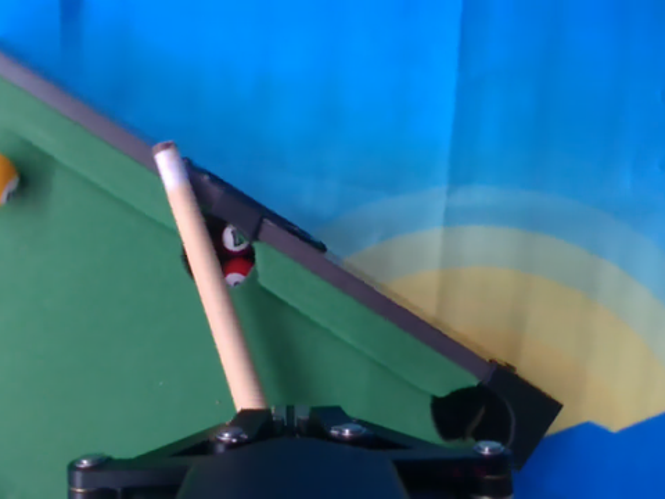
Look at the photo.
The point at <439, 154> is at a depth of 36 cm.
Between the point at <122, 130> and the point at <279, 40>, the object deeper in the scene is the point at <279, 40>.
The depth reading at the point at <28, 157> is 29 cm.
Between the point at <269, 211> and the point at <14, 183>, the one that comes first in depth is the point at <14, 183>.
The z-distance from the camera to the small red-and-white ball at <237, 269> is 33 cm.
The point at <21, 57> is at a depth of 34 cm.
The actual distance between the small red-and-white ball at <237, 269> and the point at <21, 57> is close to 17 cm.
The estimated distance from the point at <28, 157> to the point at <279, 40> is 15 cm.
